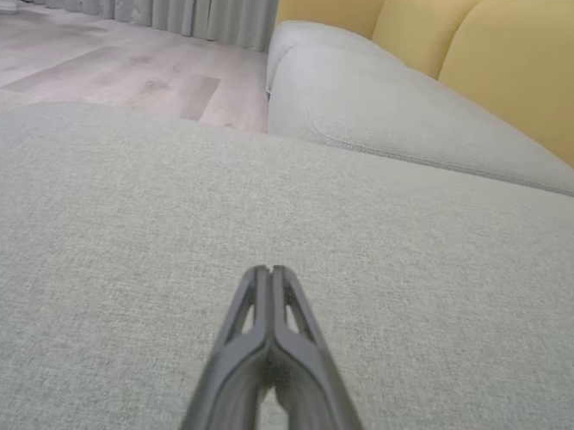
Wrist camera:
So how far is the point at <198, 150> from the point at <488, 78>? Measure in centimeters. around 119.4 centimeters
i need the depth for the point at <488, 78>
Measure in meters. around 1.302 meters
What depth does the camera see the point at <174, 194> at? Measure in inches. around 11.7 inches
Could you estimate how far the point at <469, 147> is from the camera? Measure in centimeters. around 73.1 centimeters
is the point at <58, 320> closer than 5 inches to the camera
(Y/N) N
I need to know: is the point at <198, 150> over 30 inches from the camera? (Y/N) N
